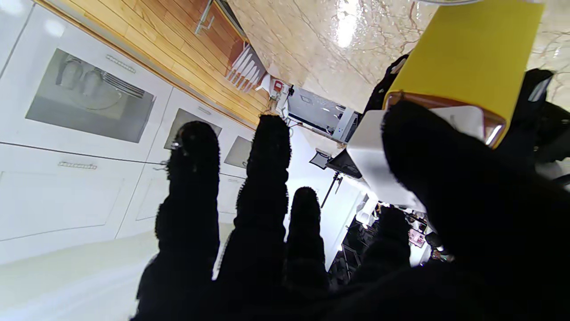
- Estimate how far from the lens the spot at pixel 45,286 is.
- Close to 49.1 centimetres.
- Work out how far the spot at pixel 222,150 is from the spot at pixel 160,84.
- About 36.8 centimetres, straight-line.
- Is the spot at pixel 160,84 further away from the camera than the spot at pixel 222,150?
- no
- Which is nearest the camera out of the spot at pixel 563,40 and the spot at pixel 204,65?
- Pretty sure it's the spot at pixel 563,40.
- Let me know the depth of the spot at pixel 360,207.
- The spot at pixel 360,207 sits about 241.2 centimetres away.
